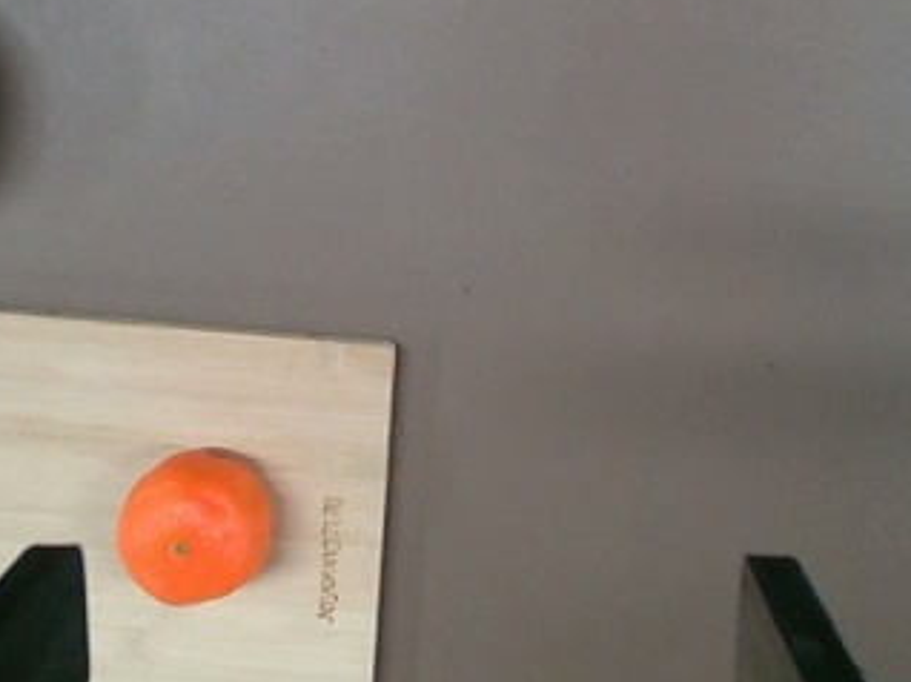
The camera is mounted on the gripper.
Input: Camera-to-orange range? Report lengths in mm. Not visible? Then just say null.
Output: 535
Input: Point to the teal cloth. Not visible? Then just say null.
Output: null
